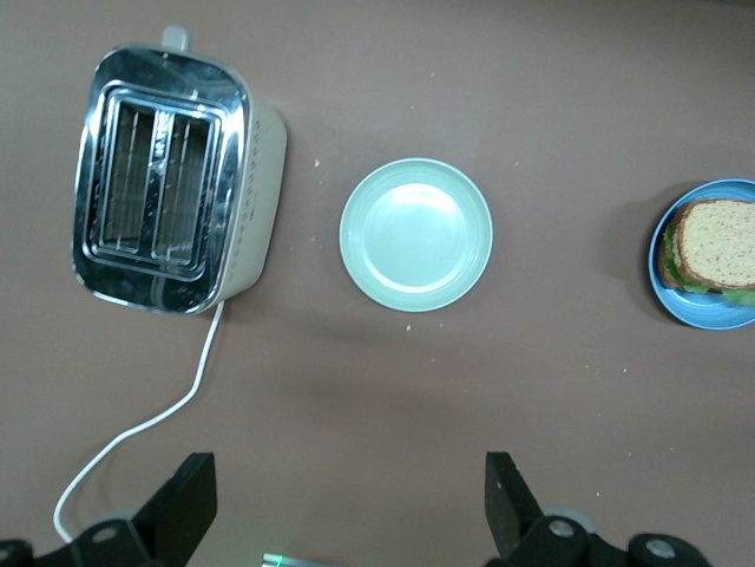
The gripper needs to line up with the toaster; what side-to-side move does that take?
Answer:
Left 185 mm.
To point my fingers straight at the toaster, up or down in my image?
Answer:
Up.
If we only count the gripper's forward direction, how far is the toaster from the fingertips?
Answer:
297 mm.
